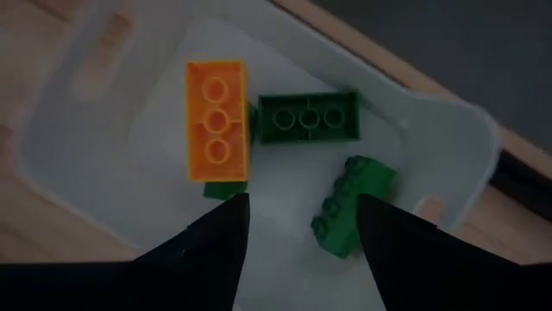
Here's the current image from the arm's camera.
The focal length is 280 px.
Which side should the orange studded plastic brick seen at (217,107) be moved toward, right or left in this photo, to come in line with the gripper?
[1] left
[2] right
Answer:
2
Which side of the image would the orange studded plastic brick seen at (217,107) move toward on its way to the green block seen at (304,117), the left or the right?
[1] left
[2] right
Answer:
2
Should the gripper move down or up in the image to stay away from the orange studded plastic brick seen at (217,107)?
[1] up
[2] down
Answer:
2
